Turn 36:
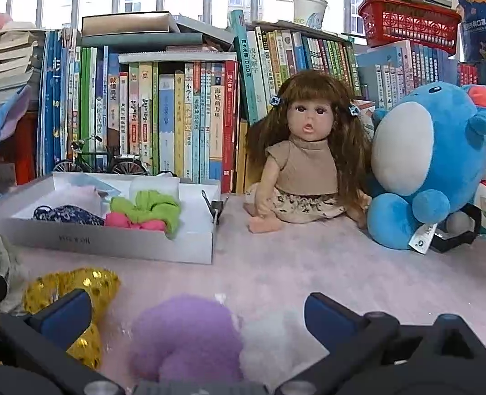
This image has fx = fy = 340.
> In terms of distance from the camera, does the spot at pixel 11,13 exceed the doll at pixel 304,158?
Yes
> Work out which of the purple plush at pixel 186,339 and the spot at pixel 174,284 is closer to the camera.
The purple plush at pixel 186,339
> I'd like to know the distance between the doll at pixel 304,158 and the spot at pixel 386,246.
16.9cm
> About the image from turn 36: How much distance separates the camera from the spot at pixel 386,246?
41.5cm
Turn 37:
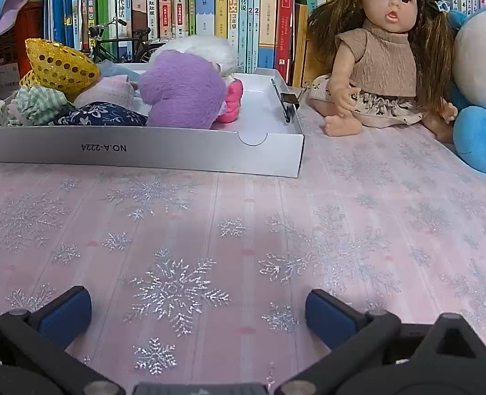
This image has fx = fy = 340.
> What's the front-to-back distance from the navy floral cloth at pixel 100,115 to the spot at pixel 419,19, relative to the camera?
6.7cm
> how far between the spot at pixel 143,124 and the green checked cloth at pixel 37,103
10.5cm
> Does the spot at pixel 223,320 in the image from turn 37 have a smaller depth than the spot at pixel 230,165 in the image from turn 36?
Yes
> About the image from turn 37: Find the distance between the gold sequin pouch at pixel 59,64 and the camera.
26.5cm
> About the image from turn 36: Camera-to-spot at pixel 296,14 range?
64.6cm
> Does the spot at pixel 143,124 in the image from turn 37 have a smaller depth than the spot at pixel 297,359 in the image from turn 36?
No
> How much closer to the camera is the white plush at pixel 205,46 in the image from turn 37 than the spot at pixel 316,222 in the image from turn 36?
18.4cm
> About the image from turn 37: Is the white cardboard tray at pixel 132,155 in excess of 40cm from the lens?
No
